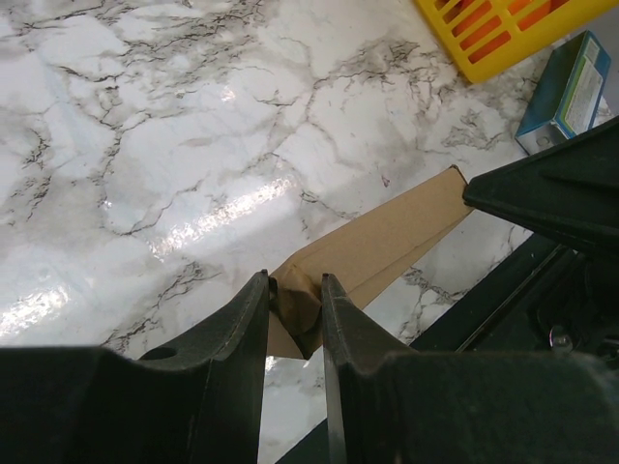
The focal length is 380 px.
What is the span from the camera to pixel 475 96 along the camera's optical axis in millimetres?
367

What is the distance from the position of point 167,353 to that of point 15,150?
176mm

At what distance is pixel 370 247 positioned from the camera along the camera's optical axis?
0.17 m

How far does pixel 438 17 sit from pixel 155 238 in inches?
12.37

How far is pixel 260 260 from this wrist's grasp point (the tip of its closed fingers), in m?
0.08

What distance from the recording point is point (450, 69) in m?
0.36

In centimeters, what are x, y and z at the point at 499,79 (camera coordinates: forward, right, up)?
(39.3, 19.7, 16.5)

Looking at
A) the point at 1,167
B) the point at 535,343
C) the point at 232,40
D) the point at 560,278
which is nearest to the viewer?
the point at 1,167

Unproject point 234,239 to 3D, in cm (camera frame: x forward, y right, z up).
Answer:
(22.5, -4.6, -0.2)

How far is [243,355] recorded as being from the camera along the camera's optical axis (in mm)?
90

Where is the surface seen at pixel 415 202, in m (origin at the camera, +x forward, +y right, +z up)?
(0.186, 0.051, 0.017)

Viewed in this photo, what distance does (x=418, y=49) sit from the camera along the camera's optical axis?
1.133 ft

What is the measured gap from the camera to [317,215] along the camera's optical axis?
0.26 meters

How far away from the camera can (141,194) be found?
0.681 ft

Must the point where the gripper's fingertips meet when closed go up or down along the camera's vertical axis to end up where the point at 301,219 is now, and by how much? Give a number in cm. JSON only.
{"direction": "up", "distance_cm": 3.0}

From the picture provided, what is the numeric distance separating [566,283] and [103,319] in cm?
37.6

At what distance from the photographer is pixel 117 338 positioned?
0.19m

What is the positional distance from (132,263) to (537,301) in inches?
12.76

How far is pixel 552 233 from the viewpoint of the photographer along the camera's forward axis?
0.618 ft

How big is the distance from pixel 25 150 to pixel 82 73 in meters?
0.05

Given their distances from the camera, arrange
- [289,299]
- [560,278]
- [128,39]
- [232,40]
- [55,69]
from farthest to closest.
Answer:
[560,278] > [232,40] > [128,39] > [55,69] > [289,299]

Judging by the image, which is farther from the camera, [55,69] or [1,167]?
[55,69]

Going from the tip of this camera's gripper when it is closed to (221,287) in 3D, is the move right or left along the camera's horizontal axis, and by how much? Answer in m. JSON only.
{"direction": "left", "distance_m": 0.045}

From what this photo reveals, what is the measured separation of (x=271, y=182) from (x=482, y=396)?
0.731 ft

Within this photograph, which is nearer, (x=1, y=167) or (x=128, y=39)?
(x=1, y=167)

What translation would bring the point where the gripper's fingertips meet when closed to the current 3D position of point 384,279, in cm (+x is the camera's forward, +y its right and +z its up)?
(1.8, 3.8, 0.0)

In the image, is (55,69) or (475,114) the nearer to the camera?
(55,69)
